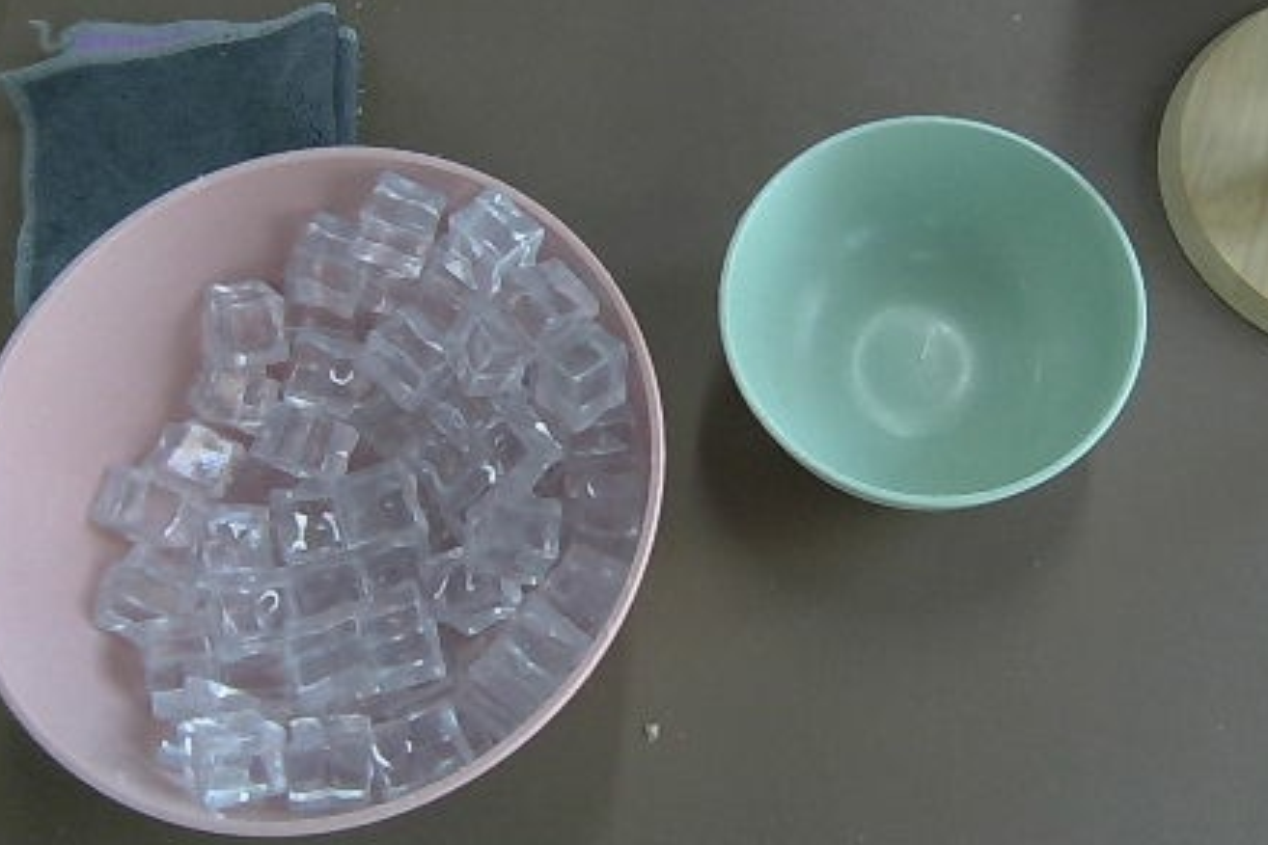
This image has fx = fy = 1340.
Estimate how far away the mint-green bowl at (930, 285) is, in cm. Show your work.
Actual size ≈ 13.5 cm
Edge pixels: (785, 166), (1078, 459)
Size in the image = √((1078 - 785)² + (459 - 166)²) = 414 px
Depth = focal length · actual size / size in the image = 1340 · 13.5 / 414 = 43.7 cm
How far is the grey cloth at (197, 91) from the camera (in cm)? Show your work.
Actual size ≈ 13.3 cm
Edge pixels: (25, 181), (338, 18)
Size in the image = √((338 - 25)² + (181 - 18)²) = 353 px
Depth = focal length · actual size / size in the image = 1340 · 13.3 / 353 = 50.5 cm
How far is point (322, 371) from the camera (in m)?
0.432
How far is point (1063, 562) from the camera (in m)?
0.454
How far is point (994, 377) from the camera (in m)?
0.461
